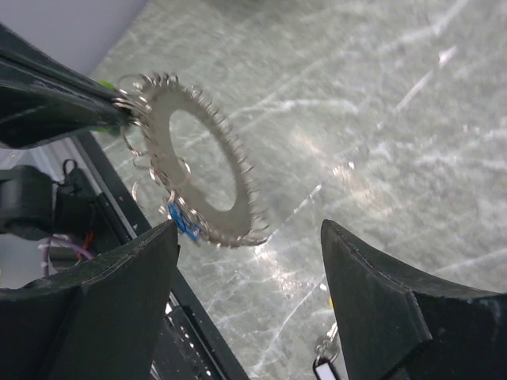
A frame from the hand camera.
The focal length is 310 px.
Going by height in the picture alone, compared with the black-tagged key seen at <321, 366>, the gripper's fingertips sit higher.
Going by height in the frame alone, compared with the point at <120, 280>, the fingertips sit higher.
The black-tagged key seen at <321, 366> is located 25 cm from the end effector's fingertips.
